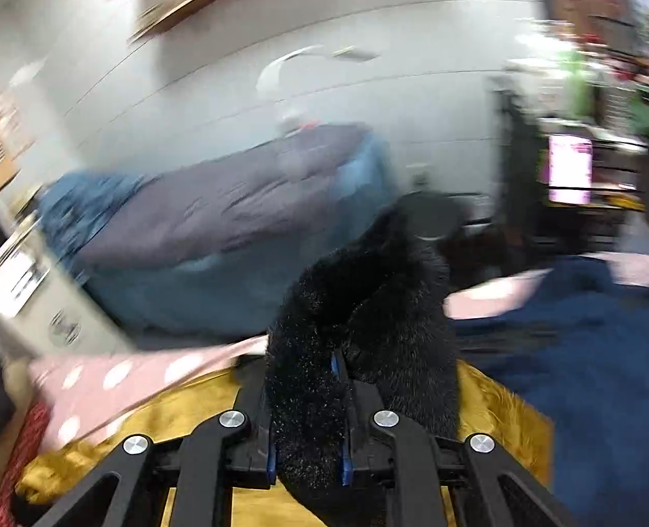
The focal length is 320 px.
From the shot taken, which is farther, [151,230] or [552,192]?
[151,230]

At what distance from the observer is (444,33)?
2.987 ft

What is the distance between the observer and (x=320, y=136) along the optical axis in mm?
1071

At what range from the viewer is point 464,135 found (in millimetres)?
1176

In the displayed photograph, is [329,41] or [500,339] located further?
[329,41]

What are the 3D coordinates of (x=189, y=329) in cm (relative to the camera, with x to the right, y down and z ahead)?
(-65.1, 31.5, 140.1)

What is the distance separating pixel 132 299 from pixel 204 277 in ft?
2.096

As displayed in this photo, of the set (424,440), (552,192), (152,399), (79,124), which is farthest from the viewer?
(79,124)

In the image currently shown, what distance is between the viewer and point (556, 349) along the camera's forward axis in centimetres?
29.0

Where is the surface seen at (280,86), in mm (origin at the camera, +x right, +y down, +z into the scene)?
(-186, -807, 1260)

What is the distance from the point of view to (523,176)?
770 millimetres

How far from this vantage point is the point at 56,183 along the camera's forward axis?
128.6 cm

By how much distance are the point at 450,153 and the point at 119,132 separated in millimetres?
1974

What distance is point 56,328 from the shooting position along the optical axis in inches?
35.86

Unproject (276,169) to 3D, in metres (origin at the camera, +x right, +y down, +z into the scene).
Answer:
(-0.144, -0.288, 0.926)

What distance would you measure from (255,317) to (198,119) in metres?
1.098

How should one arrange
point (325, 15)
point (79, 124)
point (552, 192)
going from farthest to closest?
point (79, 124) > point (325, 15) > point (552, 192)

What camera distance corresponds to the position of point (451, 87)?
1.055 meters

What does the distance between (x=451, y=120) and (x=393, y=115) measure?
9.89 inches

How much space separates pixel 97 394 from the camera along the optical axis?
523mm

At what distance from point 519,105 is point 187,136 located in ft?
5.232

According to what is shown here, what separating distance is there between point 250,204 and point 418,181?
0.875m

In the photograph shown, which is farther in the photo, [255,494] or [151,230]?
[151,230]
